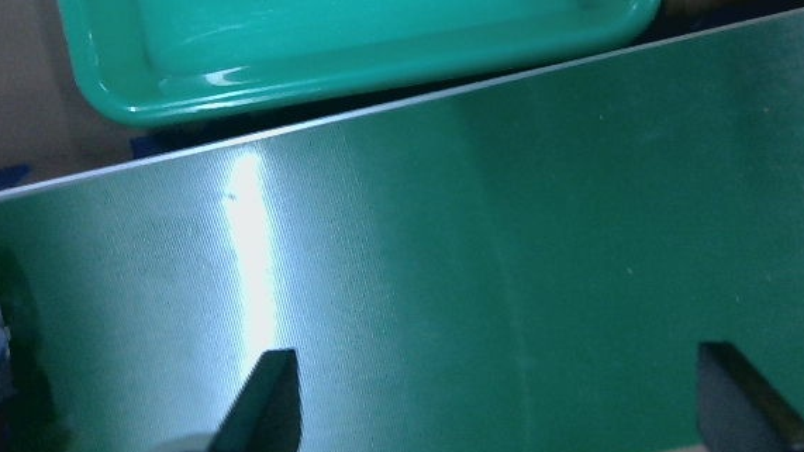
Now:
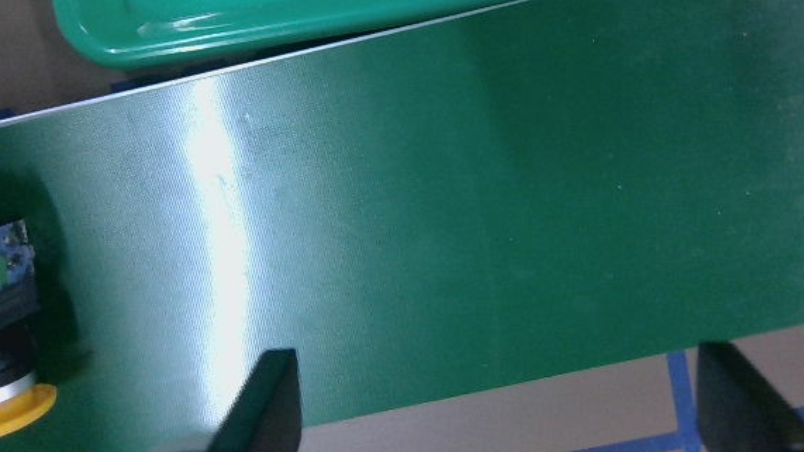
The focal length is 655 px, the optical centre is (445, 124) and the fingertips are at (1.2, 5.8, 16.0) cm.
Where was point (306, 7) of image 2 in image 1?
[333, 62]
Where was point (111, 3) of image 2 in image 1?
[132, 58]
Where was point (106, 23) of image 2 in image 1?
[126, 79]
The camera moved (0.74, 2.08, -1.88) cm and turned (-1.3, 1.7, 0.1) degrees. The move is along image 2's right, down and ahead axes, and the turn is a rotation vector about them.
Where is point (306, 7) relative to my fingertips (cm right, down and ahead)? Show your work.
In image 1: (333, 62)
Lens distortion: small
Without the rotation = (333, 62) rotated by (1.3, -1.7, -0.1) degrees = (312, 47)
Shift in y = 47 − 7 = 40 px
Pixels from centre = 47 − 124 = -77 px
Depth = (focal length × move down − pixels from centre × move ahead) / shift = (655 × 2.08 − (-77) × (-1.88)) / 40 = (1362.4 − 144.76) / 40 = 1217.64 / 40 = 30.4 cm
Right of the camera = (x − centre x) × depth / focal length = (306 − 445) × 30.4 / 655 = -6.5 cm
Down from the camera = (y − centre y) × depth / focal length = (7 − 124) × 30.4 / 655 = -5.4 cm
From the fingertips = (right, down, depth) − fingertips = (-6.5, -5.4, 30.4) − (1.2, 5.8, 16.0) = (-7.7, -11.2, 14.4) cm
Between the fingers? no
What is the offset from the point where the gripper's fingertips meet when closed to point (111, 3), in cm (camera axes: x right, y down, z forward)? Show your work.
In image 1: (132, 58)
Lens distortion: small
Without the rotation = (132, 58) rotated by (1.3, -1.7, -0.1) degrees = (107, 42)
Shift in y = 42 − 3 = 39 px
Pixels from centre = 42 − 124 = -82 px
Depth = (focal length × move down − pixels from centre × move ahead) / shift = (655 × 2.08 − (-82) × (-1.88)) / 39 = (1362.4 − 154.16) / 39 = 1208.24 / 39 = 31.0 cm
Right of the camera = (x − centre x) × depth / focal length = (111 − 445) × 31.0 / 655 = -15.8 cm
Down from the camera = (y − centre y) × depth / focal length = (3 − 124) × 31.0 / 655 = -5.7 cm
From the fingertips = (right, down, depth) − fingertips = (-15.8, -5.7, 31.0) − (1.2, 5.8, 16.0) = (-17.0, -11.5, 15.0) cm
Between the fingers? no
